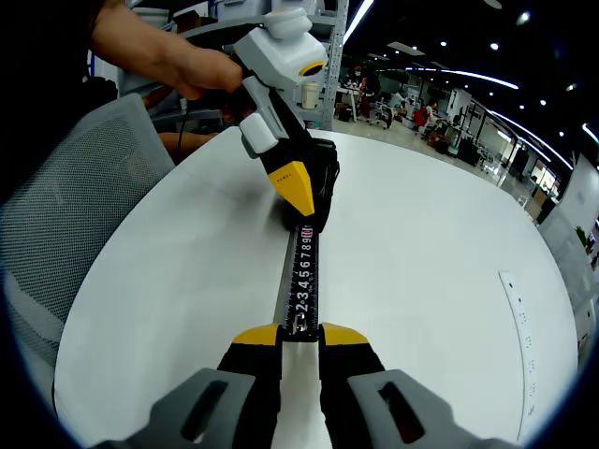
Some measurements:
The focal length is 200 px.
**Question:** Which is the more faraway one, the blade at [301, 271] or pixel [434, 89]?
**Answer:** Pixel [434, 89].

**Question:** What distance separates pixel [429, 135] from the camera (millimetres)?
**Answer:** 3553mm.

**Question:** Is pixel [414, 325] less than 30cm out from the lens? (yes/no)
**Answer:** Yes.

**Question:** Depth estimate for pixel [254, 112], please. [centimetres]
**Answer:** 14.0cm.

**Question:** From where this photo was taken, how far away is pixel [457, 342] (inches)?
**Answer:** 5.1in.

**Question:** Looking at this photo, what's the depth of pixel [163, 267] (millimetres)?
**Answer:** 161mm.

